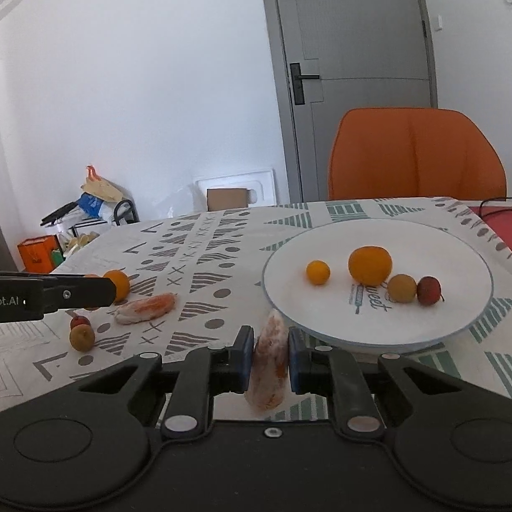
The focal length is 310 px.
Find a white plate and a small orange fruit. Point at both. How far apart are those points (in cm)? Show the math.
White plate: pixel (327, 312), depth ≈ 27.0 cm
Small orange fruit: pixel (369, 263), depth ≈ 27.9 cm
Offset across the image ≈ 5.9 cm
Depth offset = 27.9 - 27.0 = 0.9 cm
Total distance = sqrt(offset across the image^2 + depth offset^2) = sqrt(5.9^2 + 0.9^2) = 6.0 cm
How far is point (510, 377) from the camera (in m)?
0.170
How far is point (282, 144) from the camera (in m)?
1.630
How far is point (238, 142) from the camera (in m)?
1.652
